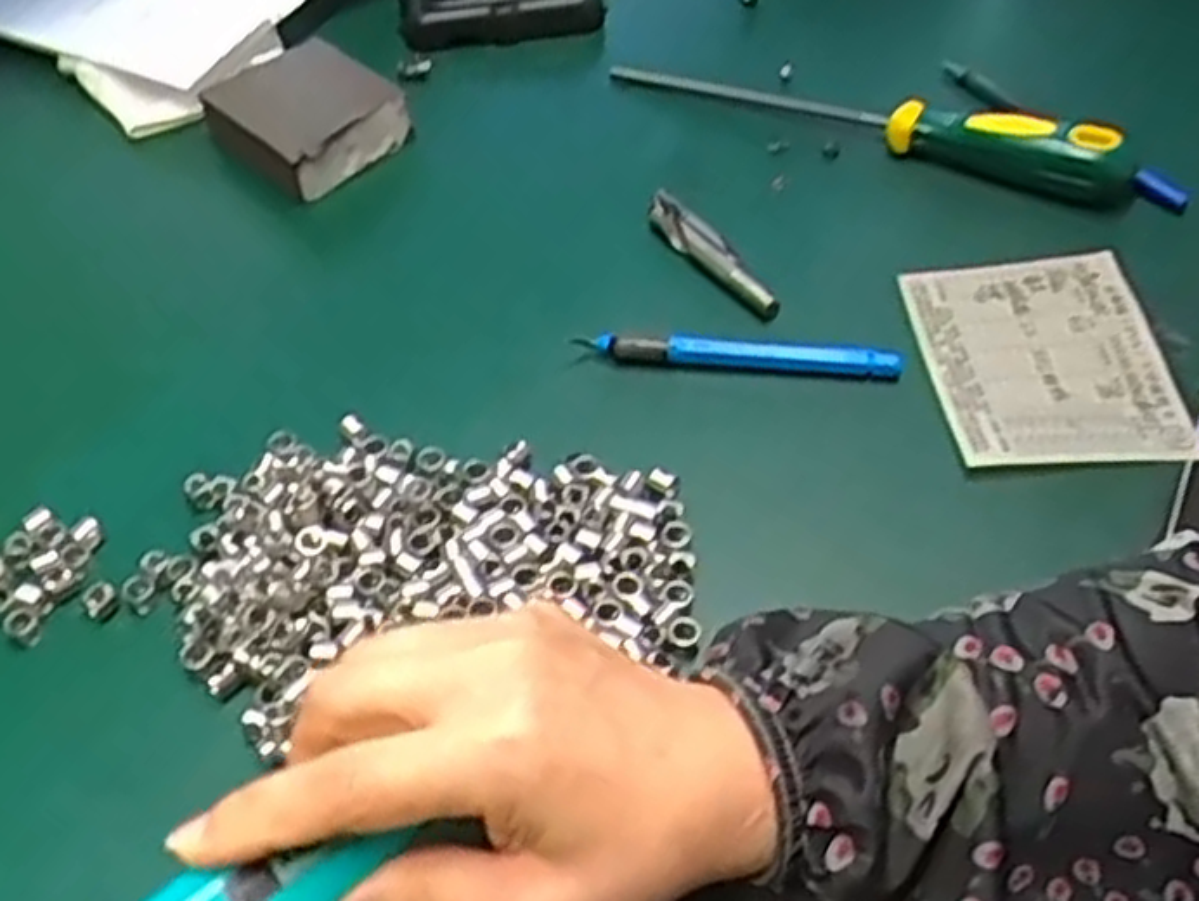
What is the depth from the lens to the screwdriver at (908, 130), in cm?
54.9
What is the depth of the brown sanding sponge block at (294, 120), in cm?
55.8
